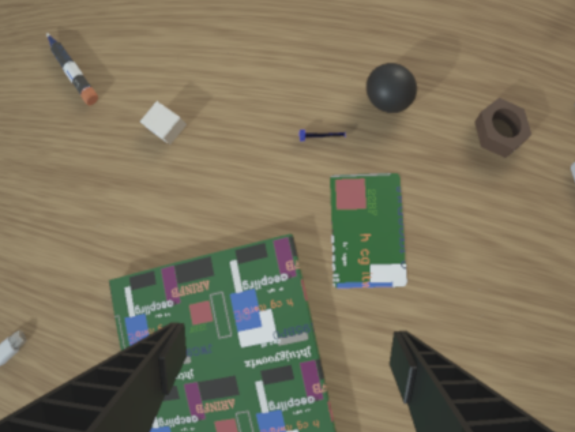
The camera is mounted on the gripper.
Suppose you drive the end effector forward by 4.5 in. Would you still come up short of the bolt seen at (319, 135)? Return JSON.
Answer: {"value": true}
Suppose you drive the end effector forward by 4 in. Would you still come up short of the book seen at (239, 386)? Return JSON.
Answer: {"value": true}
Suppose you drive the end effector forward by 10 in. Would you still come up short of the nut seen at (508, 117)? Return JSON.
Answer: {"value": false}
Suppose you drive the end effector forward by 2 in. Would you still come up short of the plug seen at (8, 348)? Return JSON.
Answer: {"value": true}
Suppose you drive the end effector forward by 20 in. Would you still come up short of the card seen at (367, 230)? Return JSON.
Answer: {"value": false}
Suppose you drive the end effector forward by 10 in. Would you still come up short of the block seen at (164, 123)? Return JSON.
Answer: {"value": false}
